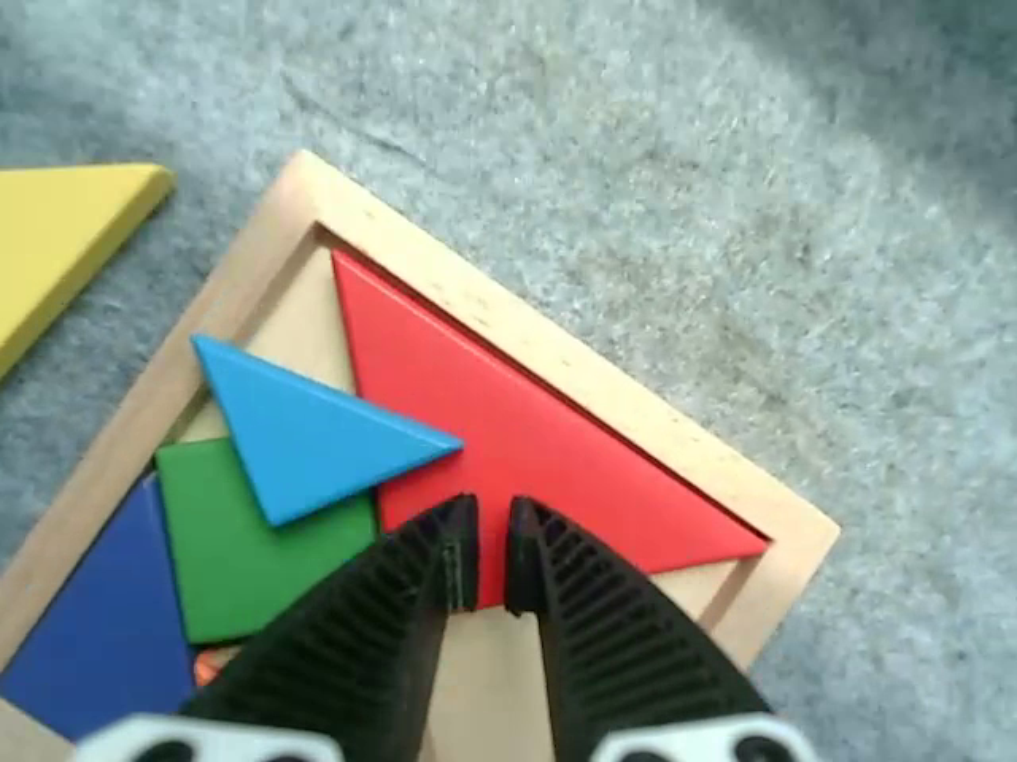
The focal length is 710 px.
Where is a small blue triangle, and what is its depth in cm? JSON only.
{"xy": [315, 445], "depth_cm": 11.9}
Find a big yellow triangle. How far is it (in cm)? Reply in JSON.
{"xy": [65, 215], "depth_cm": 12.4}
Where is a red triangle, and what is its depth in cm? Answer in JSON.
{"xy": [418, 365], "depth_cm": 12.7}
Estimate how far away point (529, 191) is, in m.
0.138
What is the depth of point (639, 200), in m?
0.139
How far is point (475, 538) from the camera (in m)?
0.116
